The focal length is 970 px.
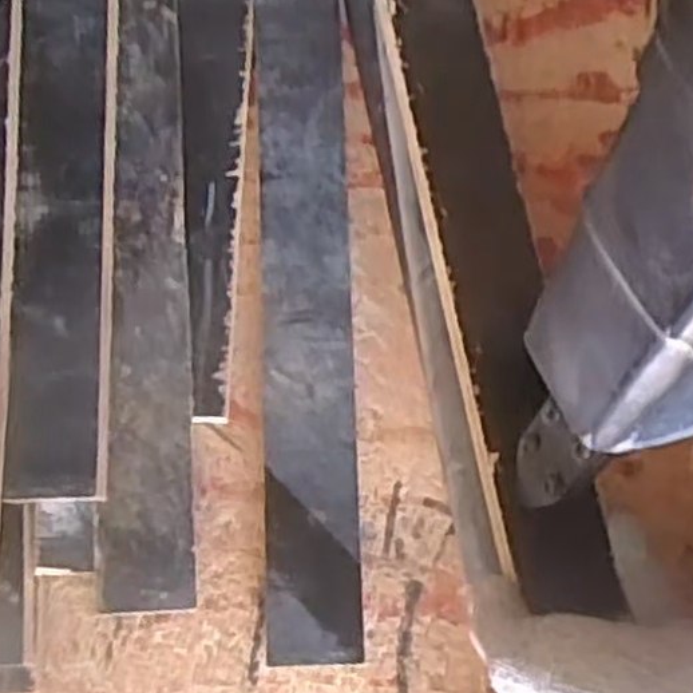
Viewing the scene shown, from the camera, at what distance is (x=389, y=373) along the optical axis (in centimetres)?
51.0

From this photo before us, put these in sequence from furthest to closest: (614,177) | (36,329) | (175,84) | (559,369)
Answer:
(175,84), (36,329), (559,369), (614,177)

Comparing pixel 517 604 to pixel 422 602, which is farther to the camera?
pixel 422 602

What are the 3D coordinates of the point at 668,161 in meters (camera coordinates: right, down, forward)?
(0.080, -0.046, 0.252)

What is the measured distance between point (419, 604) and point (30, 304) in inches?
9.39

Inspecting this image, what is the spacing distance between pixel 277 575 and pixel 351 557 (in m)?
0.037

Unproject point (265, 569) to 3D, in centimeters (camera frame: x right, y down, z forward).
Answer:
(-4.0, 11.1, 48.1)

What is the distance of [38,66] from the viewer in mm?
485

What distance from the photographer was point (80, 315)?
17.71 inches

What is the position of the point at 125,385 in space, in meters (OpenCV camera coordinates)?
(-0.107, 0.019, 0.462)

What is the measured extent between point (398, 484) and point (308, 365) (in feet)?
0.248

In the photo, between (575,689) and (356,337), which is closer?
(575,689)

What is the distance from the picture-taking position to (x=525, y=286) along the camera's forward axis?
452 millimetres

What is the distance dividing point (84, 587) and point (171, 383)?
0.368 ft

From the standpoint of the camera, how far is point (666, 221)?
0.843 feet

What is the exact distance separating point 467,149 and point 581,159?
0.100m

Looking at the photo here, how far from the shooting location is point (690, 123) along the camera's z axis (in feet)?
0.788

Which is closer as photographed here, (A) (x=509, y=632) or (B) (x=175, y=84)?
(A) (x=509, y=632)

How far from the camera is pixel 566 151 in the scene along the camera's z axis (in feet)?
1.771

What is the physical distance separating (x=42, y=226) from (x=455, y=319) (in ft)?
0.651

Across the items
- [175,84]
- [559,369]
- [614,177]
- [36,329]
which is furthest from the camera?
[175,84]

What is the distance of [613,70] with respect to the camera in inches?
21.81

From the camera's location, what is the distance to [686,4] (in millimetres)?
235
